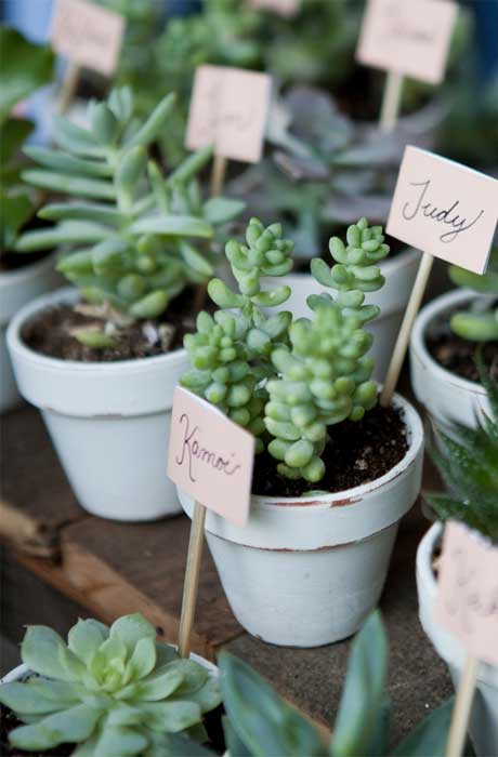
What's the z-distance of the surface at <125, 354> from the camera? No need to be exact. Depth: 53 centimetres.
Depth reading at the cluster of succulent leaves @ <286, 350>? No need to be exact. I'd estimate 43 centimetres.
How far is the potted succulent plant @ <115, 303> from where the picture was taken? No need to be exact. Around 54 centimetres.
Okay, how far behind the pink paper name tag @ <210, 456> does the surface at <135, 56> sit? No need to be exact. The surface at <135, 56> is farther by 27 centimetres.
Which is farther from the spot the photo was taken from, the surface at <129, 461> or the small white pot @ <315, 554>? The surface at <129, 461> is further.
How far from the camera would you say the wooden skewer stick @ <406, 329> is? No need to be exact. Roughly 47 centimetres from the viewpoint.
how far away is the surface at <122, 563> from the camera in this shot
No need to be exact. Its depth is about 52 centimetres.
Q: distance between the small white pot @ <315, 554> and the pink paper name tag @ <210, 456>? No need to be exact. Straight line: 4 centimetres.
